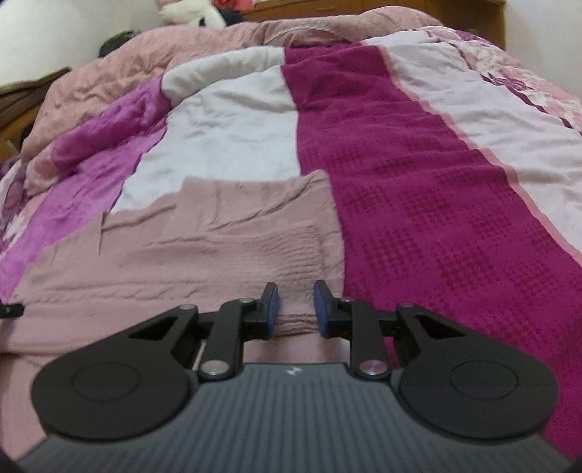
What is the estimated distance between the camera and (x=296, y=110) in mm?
422

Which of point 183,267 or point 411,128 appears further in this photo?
point 411,128

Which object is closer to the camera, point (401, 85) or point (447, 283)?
point (447, 283)

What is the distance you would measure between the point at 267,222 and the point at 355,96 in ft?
0.936

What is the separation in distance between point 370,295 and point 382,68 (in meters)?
0.393

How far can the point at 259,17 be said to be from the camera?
5.519 feet

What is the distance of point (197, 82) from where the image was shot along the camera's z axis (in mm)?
504

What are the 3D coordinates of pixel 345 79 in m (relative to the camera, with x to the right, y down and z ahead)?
(0.081, -0.236, 0.391)

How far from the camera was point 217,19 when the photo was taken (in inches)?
60.69

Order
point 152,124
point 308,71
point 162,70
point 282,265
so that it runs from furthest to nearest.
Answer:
point 162,70 > point 152,124 > point 308,71 > point 282,265

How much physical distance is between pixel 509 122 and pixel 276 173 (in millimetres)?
297

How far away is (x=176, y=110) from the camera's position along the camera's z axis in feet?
1.706

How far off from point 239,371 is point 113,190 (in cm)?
44.2

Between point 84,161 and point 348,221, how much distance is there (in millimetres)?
673

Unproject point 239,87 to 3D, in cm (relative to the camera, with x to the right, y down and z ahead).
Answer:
(-10.3, -25.4, 44.9)

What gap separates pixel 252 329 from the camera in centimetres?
8.9

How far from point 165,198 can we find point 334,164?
0.193 meters

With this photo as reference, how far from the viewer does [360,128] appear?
0.296 m

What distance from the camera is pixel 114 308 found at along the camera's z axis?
6.83 inches

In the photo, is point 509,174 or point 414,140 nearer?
point 509,174

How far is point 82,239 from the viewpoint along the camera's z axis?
28.0 cm

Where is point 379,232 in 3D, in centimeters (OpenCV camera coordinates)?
(6.1, 0.6, 19.1)

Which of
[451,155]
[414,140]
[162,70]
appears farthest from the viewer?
[162,70]
